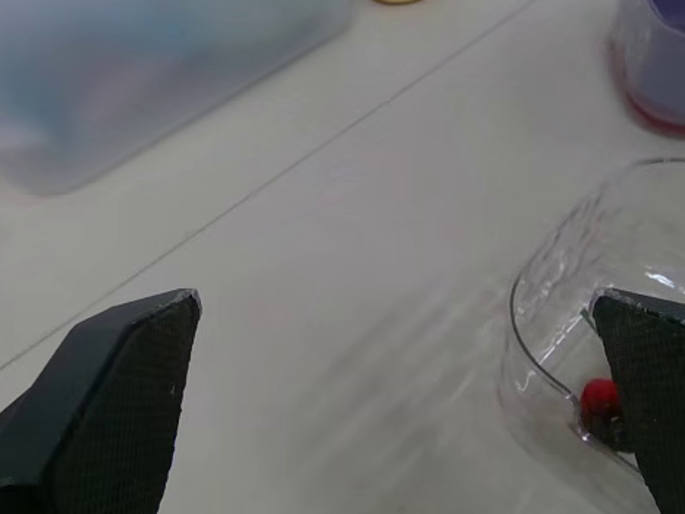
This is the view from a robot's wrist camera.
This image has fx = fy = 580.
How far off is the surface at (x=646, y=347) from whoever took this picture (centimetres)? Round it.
9 cm
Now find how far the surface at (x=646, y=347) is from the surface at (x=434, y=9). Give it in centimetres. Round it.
50 cm
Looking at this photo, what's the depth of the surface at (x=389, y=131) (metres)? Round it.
0.41 m
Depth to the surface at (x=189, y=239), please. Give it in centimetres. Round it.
36 cm
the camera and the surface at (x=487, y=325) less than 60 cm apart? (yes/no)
yes
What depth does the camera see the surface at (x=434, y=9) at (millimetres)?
524 mm
